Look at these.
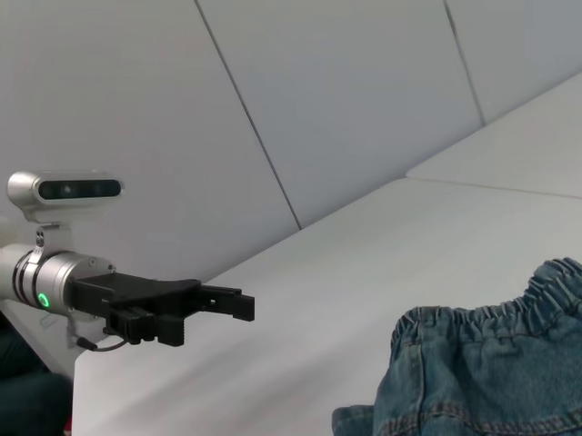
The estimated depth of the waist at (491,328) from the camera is 35.2 cm.
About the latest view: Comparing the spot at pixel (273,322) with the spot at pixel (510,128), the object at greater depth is the spot at pixel (510,128).
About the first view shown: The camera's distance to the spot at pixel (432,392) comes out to 31.4 cm.
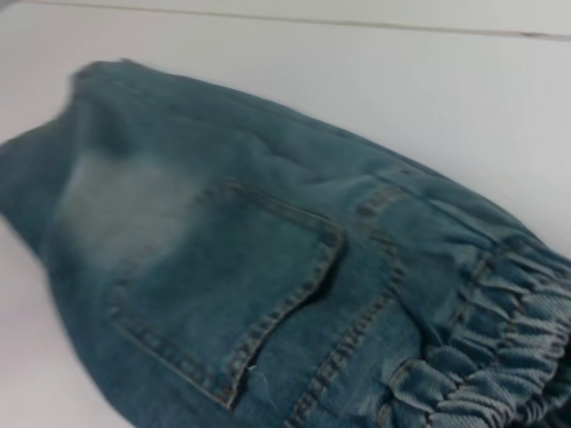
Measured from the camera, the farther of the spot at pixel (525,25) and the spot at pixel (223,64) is the spot at pixel (223,64).
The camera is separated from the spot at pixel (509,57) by 33.3 cm.
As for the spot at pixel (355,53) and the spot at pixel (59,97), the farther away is the spot at pixel (59,97).
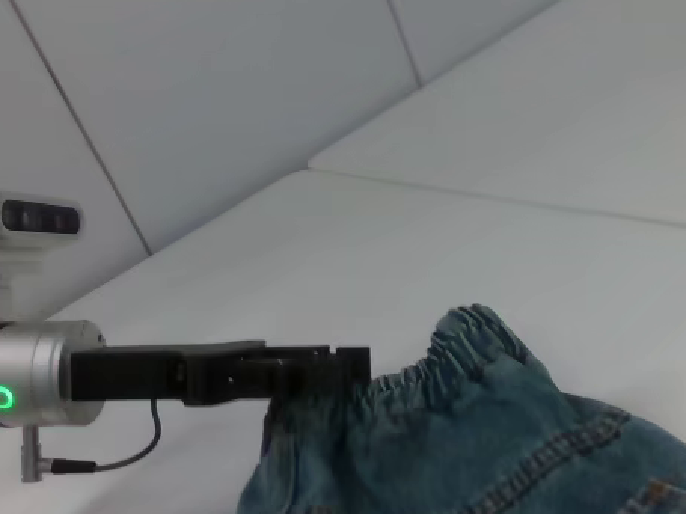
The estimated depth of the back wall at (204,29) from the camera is 96.4 cm.
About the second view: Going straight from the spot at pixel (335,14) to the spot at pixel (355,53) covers 5.5 cm.
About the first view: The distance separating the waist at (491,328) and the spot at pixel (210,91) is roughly 60.8 cm.
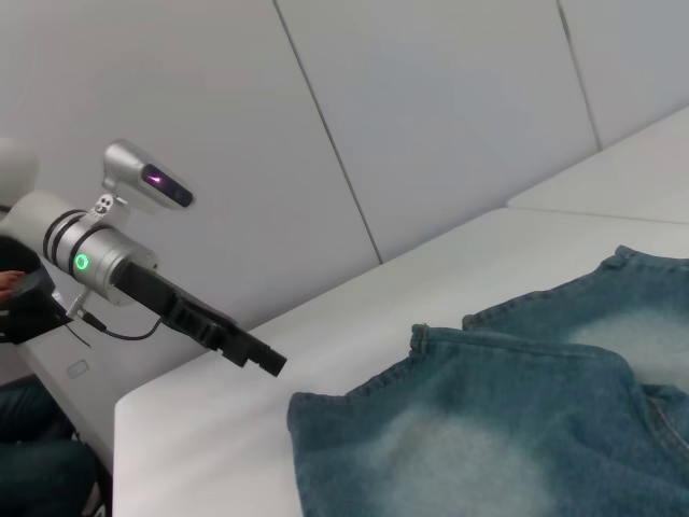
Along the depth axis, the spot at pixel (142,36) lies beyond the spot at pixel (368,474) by 32.9 cm.
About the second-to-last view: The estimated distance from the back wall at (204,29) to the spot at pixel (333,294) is 39.7 cm.
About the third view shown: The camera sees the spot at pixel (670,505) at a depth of 36.4 cm.
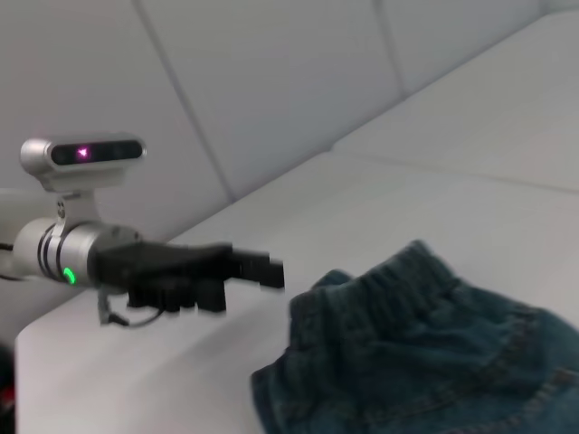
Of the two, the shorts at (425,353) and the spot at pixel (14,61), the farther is the spot at pixel (14,61).
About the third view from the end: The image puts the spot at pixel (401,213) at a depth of 80.0 cm.
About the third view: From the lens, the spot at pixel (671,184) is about 64.1 cm away.
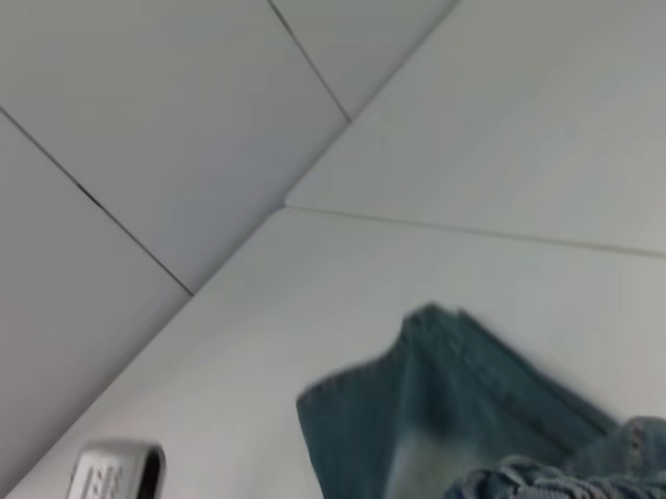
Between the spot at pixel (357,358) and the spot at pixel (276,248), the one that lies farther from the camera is the spot at pixel (276,248).
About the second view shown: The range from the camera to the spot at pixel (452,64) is 35.0 cm.
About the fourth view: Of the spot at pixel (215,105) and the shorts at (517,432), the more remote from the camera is the spot at pixel (215,105).
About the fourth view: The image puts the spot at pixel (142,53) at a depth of 79.1 cm.
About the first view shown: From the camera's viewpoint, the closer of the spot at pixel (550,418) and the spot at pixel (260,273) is the spot at pixel (550,418).
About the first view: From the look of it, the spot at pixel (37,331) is 131.9 cm from the camera.
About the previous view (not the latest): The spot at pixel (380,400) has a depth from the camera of 39.9 cm.
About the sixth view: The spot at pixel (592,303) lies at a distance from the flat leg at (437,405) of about 14.7 cm.
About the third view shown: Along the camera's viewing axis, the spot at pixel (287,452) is 42.7 cm out.
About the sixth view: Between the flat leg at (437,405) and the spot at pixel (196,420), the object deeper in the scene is the spot at pixel (196,420).
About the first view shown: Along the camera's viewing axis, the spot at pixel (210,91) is 83.7 cm out.
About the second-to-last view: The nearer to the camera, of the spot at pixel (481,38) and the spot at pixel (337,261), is the spot at pixel (337,261).
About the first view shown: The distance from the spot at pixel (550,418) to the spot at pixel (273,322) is 37.2 cm.
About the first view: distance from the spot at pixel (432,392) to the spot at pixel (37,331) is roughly 123.1 cm
